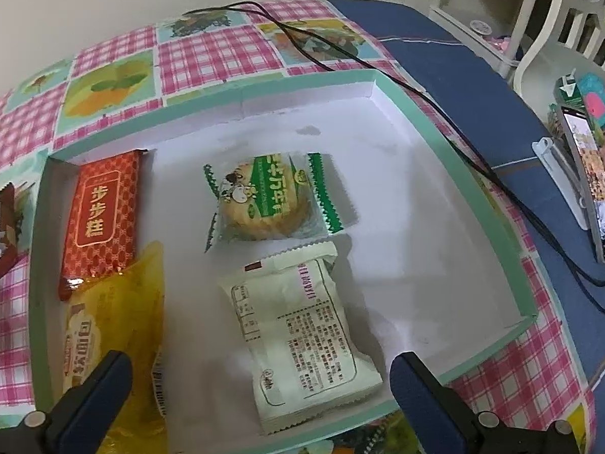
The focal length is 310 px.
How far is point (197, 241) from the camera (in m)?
0.193
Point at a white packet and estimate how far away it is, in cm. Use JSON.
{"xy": [310, 369], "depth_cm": 14.2}
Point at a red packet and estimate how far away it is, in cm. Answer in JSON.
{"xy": [99, 241], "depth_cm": 18.7}
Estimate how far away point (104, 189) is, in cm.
20.3
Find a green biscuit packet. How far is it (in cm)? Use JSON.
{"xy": [273, 196], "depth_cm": 17.6}
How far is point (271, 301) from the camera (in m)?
0.155
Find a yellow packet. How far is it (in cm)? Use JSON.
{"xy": [114, 312], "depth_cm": 12.8}
